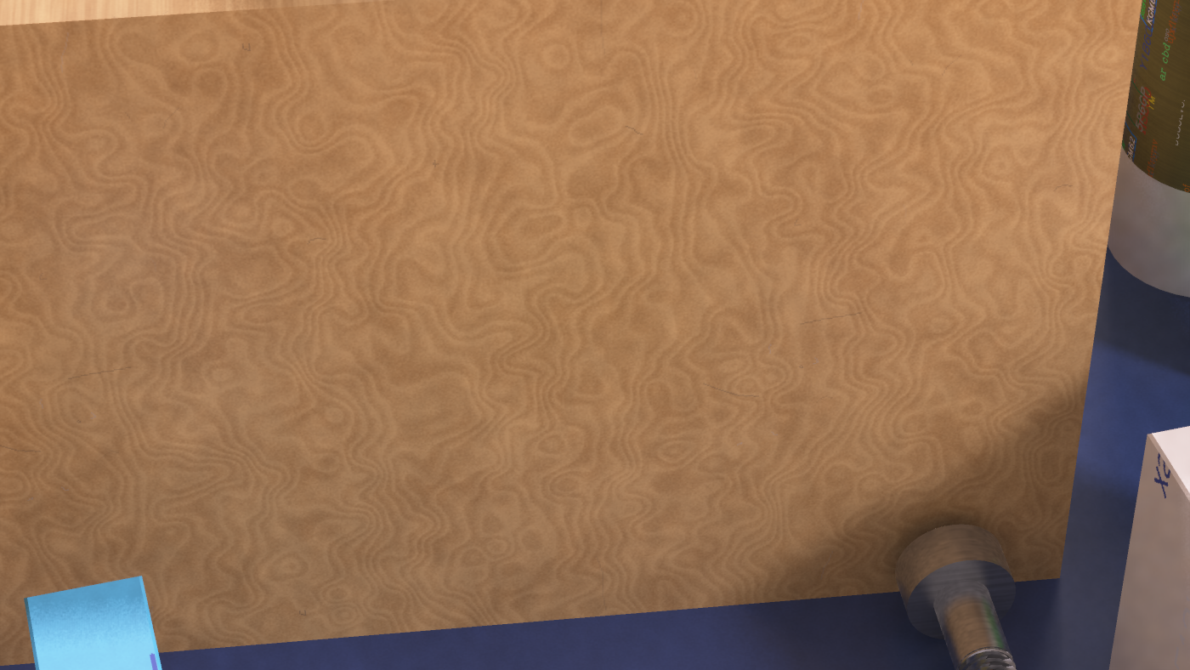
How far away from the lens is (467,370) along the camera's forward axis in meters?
0.73

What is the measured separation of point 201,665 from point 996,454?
0.22m

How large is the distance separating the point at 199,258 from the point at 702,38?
0.14 m

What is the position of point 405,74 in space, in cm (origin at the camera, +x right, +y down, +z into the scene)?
(-4.5, -6.1, 67.1)

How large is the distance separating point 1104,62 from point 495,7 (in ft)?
0.49

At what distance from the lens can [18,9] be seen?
0.66m

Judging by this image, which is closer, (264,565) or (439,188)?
(439,188)

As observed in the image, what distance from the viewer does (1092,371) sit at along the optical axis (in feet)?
2.87

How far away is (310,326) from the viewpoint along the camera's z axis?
71.7 centimetres

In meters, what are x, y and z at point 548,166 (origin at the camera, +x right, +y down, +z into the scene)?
(-0.011, -0.041, 0.693)

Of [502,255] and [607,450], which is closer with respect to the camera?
[502,255]

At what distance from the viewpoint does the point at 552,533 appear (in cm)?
77.3

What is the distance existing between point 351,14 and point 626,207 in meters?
0.09

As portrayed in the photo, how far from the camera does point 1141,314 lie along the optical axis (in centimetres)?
89.5

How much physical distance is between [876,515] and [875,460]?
2.1 cm

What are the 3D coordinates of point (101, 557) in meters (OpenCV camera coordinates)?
(-0.131, 0.059, 0.760)

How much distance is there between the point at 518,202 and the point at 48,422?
0.444ft

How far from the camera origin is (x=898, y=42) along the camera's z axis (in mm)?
681

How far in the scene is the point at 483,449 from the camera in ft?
2.46

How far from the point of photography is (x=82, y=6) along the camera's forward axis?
65.6 centimetres
